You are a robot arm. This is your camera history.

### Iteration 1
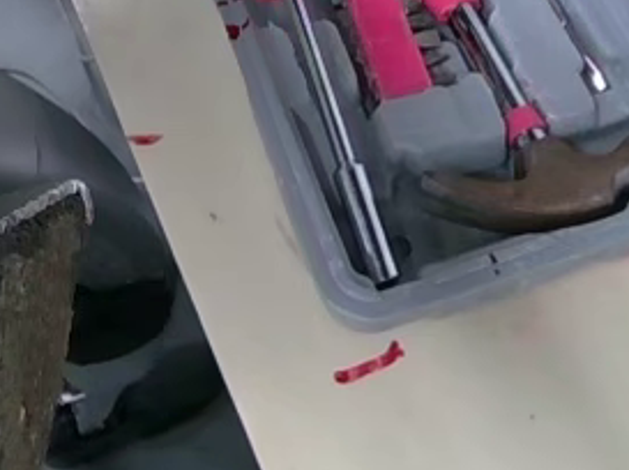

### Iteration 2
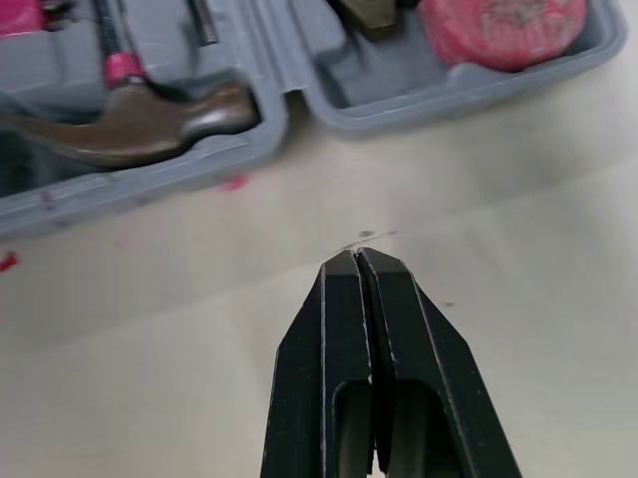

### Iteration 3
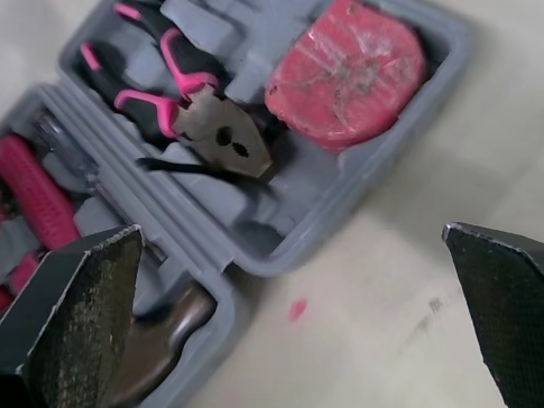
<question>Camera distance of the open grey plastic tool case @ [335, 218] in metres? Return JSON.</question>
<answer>{"result_m": 0.162}</answer>
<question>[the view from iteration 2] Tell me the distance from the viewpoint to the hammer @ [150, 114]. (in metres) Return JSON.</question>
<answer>{"result_m": 0.125}</answer>
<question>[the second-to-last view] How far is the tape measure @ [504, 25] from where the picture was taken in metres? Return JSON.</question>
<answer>{"result_m": 0.136}</answer>
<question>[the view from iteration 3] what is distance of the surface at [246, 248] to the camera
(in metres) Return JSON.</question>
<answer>{"result_m": 0.172}</answer>
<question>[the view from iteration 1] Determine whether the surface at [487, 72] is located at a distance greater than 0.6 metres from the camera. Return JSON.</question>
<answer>{"result": false}</answer>
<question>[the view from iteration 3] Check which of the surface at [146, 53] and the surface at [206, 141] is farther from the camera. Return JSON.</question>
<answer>{"result": "surface at [146, 53]"}</answer>
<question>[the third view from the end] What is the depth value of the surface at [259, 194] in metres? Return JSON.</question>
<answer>{"result_m": 0.263}</answer>
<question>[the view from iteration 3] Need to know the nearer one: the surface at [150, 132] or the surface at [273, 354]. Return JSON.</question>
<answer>{"result": "surface at [273, 354]"}</answer>
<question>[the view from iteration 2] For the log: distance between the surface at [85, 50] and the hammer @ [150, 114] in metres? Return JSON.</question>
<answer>{"result_m": 0.035}</answer>
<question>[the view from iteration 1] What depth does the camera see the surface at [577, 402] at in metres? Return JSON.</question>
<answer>{"result_m": 0.235}</answer>
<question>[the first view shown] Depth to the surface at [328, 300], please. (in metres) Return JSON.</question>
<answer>{"result_m": 0.235}</answer>
